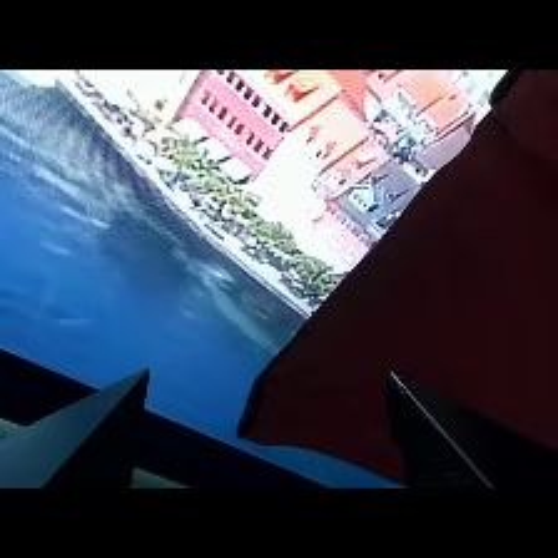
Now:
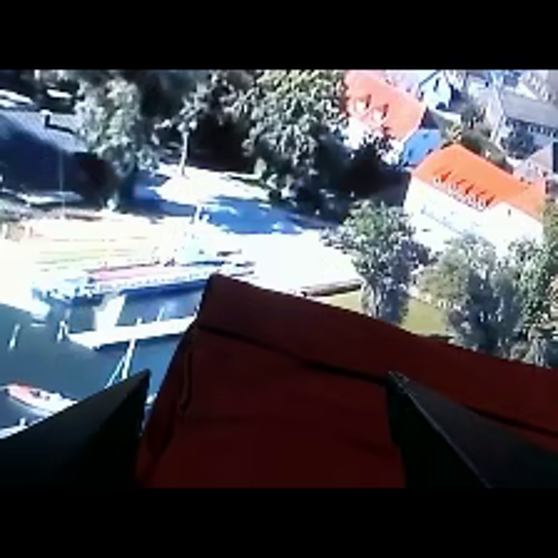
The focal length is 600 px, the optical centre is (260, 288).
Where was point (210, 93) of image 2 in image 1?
out of view
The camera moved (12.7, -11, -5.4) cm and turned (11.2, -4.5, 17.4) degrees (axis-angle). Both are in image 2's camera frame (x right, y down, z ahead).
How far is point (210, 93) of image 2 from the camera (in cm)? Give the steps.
Match in image 1: out of view, so can't triangulate
Depth ~ 28.6 cm
